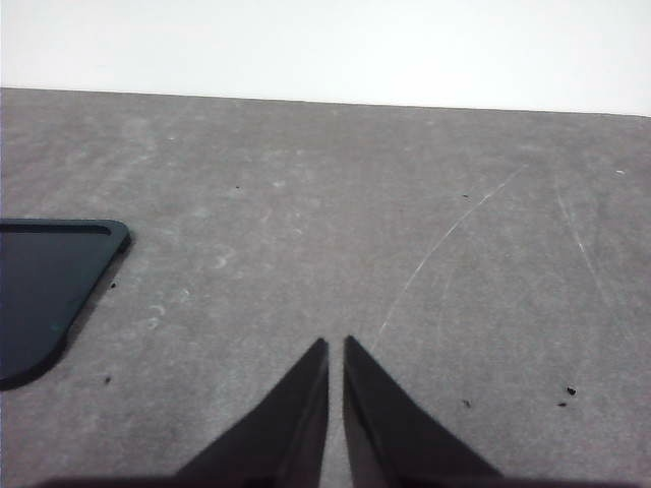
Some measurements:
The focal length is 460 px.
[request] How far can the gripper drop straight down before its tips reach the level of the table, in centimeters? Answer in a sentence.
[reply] I'd estimate 11.8 cm.
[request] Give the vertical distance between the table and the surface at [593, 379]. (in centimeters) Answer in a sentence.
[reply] Its height is 0.0 cm.
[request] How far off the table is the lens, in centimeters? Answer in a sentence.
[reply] It's 21.0 cm up.
